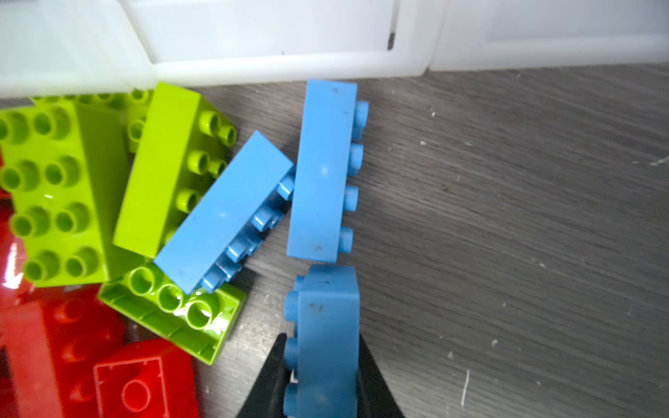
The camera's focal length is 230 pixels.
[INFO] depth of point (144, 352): 10.6 cm
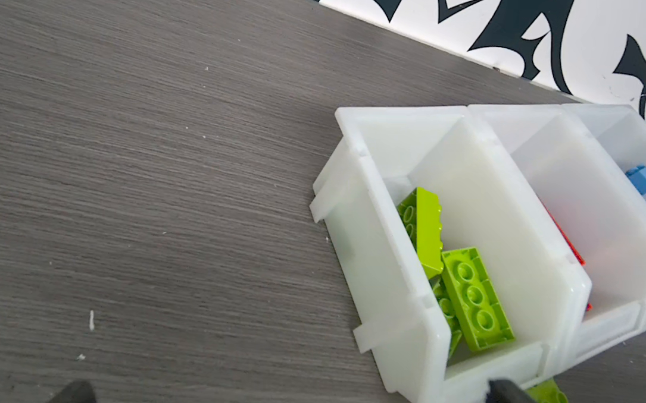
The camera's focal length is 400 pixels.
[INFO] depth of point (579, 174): 37.1 cm
